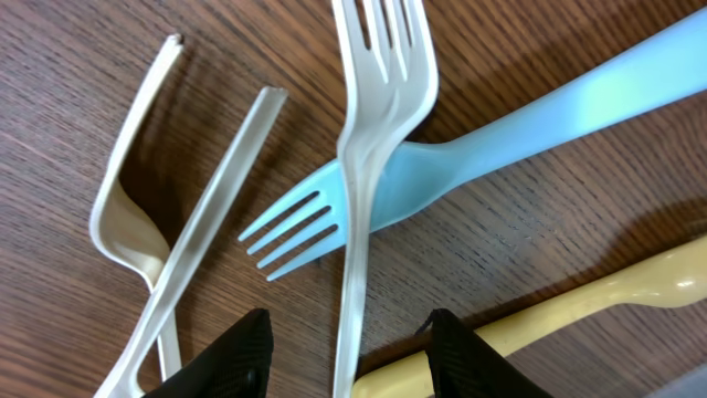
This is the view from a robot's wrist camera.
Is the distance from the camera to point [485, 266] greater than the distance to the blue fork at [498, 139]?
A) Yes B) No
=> A
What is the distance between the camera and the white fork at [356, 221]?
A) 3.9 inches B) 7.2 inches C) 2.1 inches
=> A
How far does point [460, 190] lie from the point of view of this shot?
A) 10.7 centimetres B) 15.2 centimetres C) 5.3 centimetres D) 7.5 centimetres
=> A
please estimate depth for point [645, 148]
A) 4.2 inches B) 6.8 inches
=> A
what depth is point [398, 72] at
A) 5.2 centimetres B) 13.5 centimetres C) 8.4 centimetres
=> C
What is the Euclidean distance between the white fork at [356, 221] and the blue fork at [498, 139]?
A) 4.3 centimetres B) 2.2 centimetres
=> A
